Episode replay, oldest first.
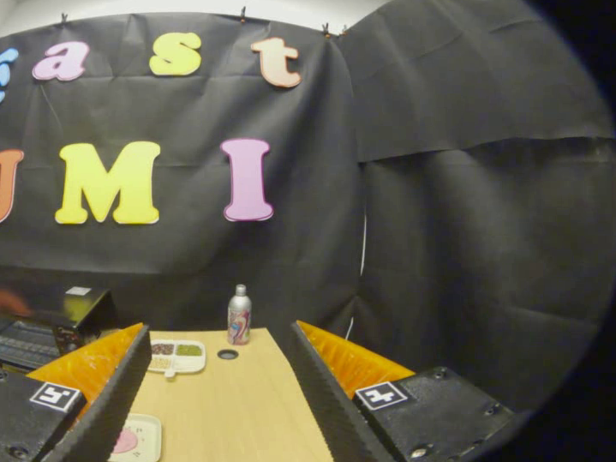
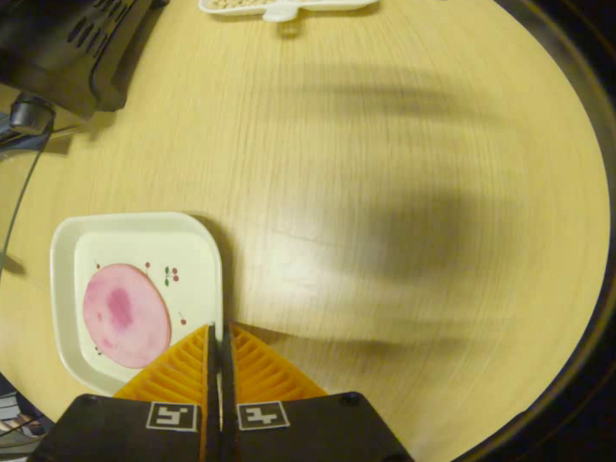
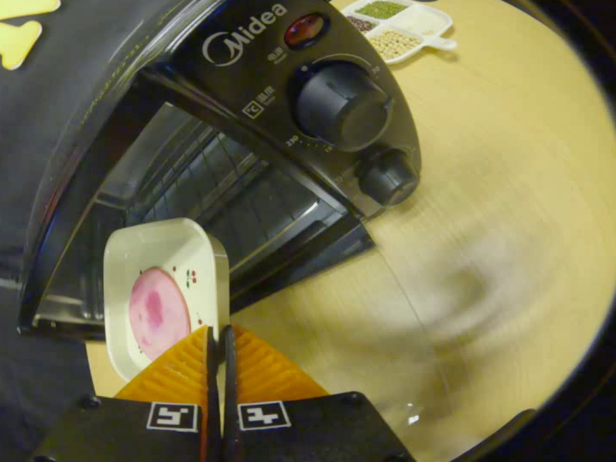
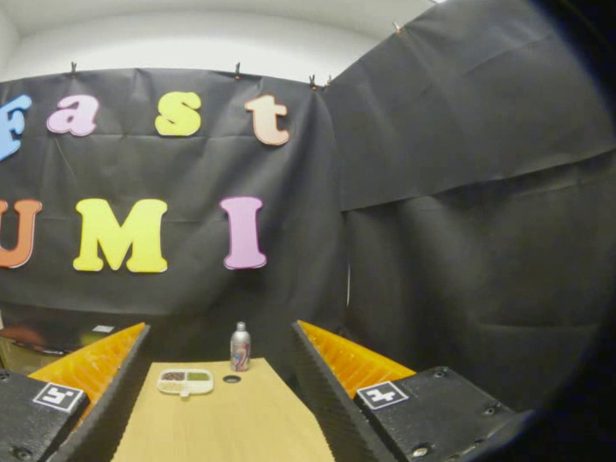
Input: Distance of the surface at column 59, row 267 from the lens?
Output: approx. 25.6 inches
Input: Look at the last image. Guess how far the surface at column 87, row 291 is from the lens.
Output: approx. 27.5 inches
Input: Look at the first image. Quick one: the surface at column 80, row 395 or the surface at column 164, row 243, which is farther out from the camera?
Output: the surface at column 164, row 243
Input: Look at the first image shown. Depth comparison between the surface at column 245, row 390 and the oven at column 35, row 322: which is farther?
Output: the surface at column 245, row 390
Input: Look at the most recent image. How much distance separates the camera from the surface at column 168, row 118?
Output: approx. 37.0 inches
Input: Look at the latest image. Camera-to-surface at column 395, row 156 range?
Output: approx. 37.3 inches
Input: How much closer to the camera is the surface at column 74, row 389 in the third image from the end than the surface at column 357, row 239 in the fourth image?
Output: 37.7 inches
